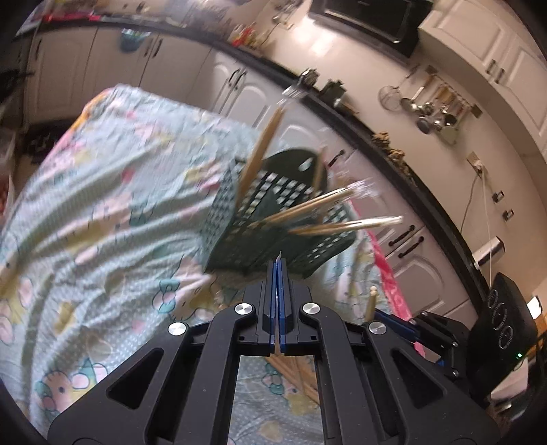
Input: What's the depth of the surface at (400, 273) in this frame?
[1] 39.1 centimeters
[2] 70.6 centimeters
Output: [2] 70.6 centimeters
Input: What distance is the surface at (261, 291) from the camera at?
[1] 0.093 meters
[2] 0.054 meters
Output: [1] 0.093 meters
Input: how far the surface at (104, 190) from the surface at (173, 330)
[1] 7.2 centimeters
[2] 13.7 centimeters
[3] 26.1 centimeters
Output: [3] 26.1 centimeters
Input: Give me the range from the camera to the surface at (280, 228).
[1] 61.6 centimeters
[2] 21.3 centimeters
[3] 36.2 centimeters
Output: [2] 21.3 centimeters
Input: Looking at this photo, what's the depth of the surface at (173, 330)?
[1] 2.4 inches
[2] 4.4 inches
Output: [1] 2.4 inches
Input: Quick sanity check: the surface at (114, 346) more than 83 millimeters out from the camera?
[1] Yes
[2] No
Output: [1] Yes
